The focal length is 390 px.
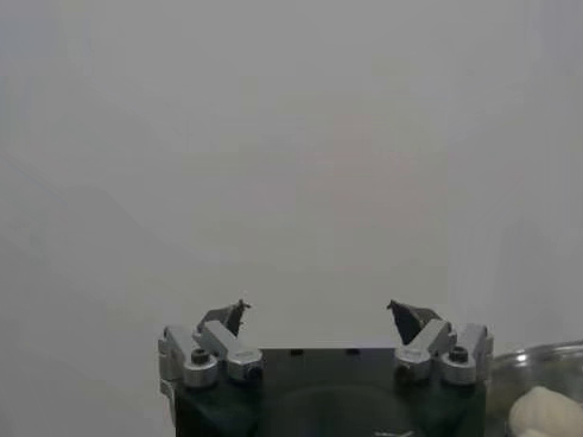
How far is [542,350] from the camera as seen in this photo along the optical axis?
0.485 metres

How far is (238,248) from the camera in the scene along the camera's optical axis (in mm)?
683

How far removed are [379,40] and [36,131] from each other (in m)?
0.627

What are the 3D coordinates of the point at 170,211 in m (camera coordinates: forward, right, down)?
(0.684, -0.211, -0.011)

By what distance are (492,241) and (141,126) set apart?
660 mm

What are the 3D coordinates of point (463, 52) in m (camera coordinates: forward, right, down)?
(0.716, 0.316, -0.304)

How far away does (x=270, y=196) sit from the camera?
69.0 centimetres

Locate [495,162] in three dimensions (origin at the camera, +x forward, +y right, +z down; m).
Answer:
(0.710, 0.374, -0.103)

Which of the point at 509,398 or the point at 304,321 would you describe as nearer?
the point at 509,398

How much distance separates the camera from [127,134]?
0.687 metres

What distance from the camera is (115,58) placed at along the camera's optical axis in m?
0.690

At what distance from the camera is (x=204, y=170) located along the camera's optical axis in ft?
2.257

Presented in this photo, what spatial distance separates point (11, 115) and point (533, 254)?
963 millimetres

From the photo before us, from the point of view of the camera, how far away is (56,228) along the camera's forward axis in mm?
679

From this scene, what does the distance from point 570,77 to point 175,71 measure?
2.390 ft

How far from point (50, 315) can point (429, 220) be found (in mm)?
683

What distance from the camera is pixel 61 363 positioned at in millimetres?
666

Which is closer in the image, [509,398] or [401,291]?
[509,398]

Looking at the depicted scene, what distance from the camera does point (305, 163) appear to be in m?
0.694

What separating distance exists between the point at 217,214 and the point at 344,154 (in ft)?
0.811
